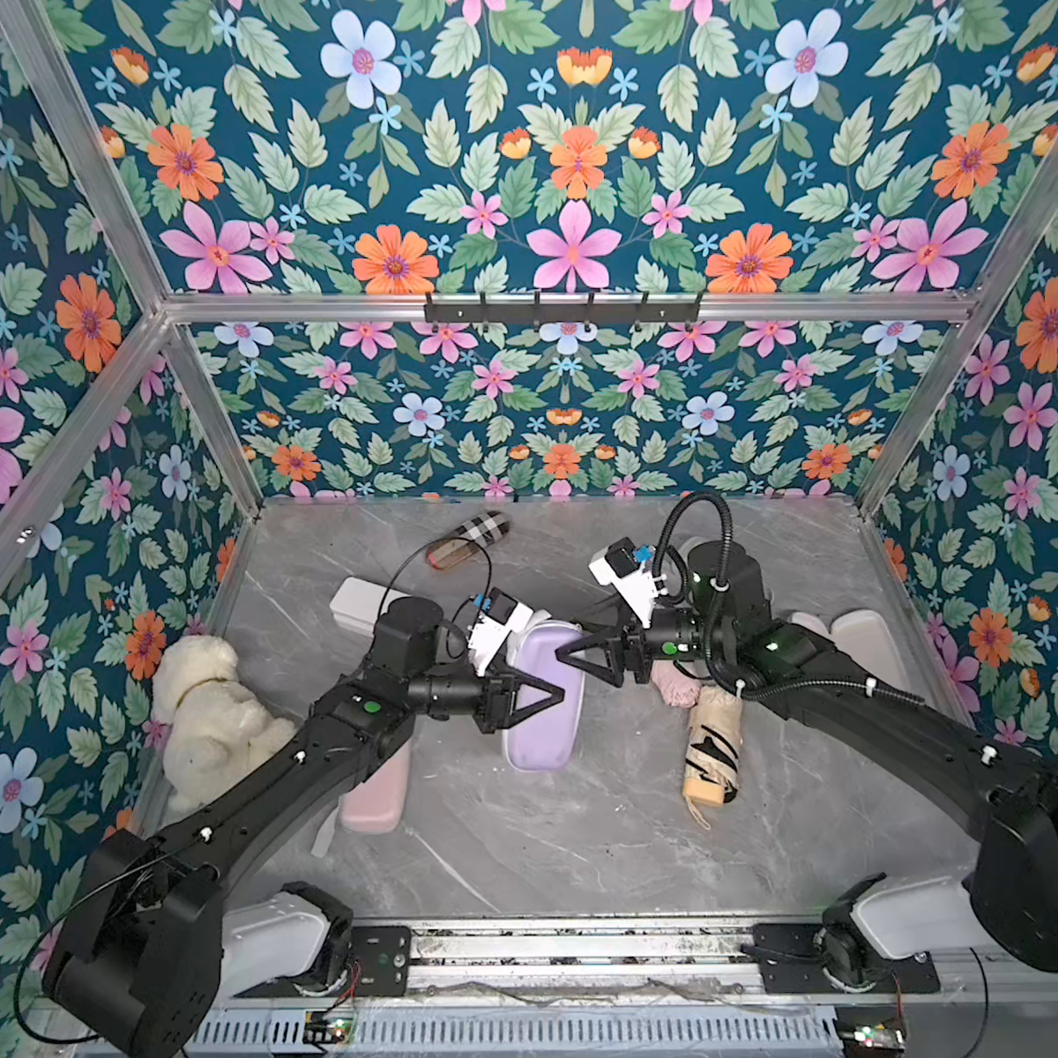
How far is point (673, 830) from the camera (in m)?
0.85
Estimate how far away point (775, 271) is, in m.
0.93
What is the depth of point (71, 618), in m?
0.81
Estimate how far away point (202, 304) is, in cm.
95.4
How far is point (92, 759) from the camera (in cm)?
84.1
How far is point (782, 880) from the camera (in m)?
0.81
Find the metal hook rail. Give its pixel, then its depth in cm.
(481, 313), 93.6 cm
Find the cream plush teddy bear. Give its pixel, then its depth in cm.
(219, 735), 82.7 cm
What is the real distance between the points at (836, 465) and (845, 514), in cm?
9.4
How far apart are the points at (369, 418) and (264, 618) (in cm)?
38.5
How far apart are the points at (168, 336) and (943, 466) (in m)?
1.23
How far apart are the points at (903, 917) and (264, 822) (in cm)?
56.2
